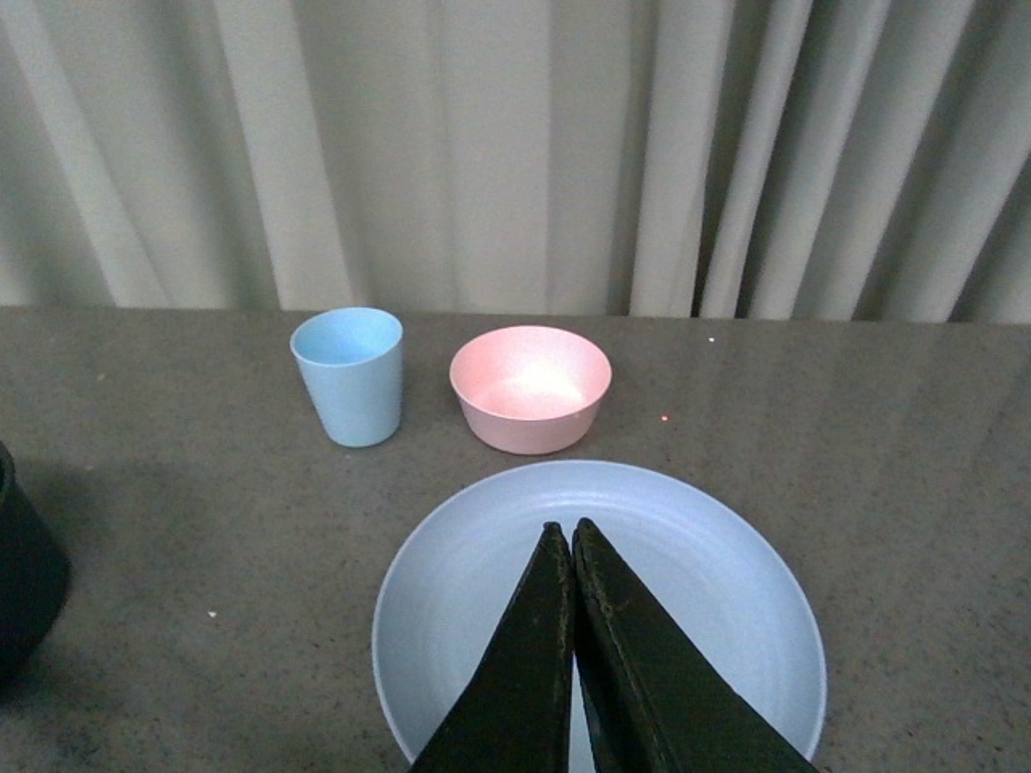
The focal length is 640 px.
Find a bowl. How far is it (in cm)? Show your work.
Pixel: (532, 382)
Edge pixels: (455, 389), (606, 389)
Apparent size = 606 - 455 = 151 px
Actual size ≈ 11.2 cm
Depth = focal length · actual size / apparent size = 640 · 11.2 / 151 = 47.5 cm
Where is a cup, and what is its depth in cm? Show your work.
Pixel: (345, 350)
Edge pixels: (346, 308), (346, 445)
Apparent size = 445 - 308 = 137 px
Actual size ≈ 10.1 cm
Depth = focal length · actual size / apparent size = 640 · 10.1 / 137 = 47.2 cm
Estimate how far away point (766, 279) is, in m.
0.612
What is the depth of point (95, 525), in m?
0.414
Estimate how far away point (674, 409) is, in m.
0.515
